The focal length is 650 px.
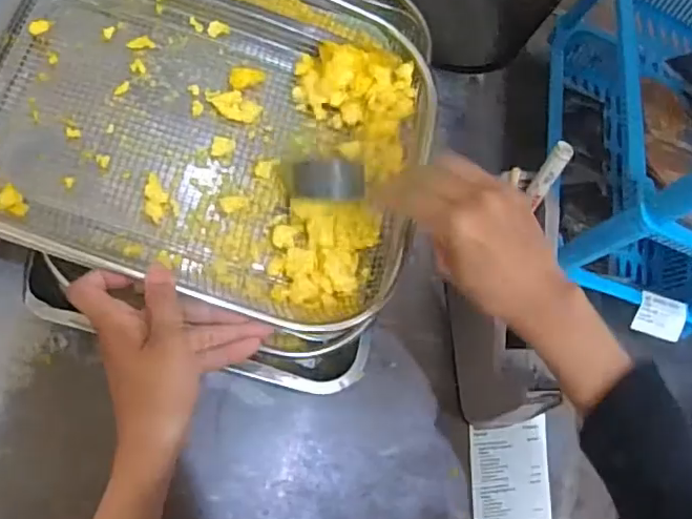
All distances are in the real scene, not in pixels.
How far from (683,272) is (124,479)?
0.575 m

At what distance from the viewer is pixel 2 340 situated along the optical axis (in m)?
0.491

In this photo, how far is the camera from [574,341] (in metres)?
0.381

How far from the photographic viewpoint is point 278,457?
0.517 metres

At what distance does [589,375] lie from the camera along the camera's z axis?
0.376m

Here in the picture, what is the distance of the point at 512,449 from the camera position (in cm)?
55.8

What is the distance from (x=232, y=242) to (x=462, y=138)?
0.898 feet

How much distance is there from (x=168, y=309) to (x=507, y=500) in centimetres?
35.5

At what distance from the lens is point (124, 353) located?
13.98 inches

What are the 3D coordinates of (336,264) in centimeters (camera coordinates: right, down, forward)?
(-0.7, 0.4, 48.1)

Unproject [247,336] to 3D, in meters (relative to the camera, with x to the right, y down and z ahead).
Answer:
(-0.064, 0.050, 0.418)

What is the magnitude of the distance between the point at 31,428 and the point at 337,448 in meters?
0.257

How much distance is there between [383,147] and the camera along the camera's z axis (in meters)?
0.530

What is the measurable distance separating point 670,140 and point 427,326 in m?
0.274

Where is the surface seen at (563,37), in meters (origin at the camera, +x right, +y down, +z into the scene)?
(0.240, -0.240, 0.648)

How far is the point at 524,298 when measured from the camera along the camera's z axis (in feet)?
1.257

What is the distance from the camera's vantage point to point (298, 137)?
52.8cm
